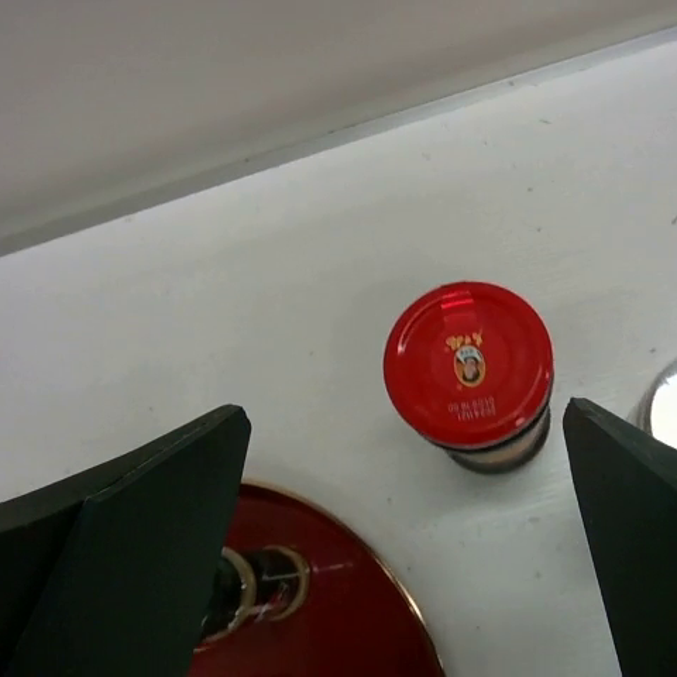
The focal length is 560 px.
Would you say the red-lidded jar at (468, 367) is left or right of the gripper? right
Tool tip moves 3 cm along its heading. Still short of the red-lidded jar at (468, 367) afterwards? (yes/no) yes
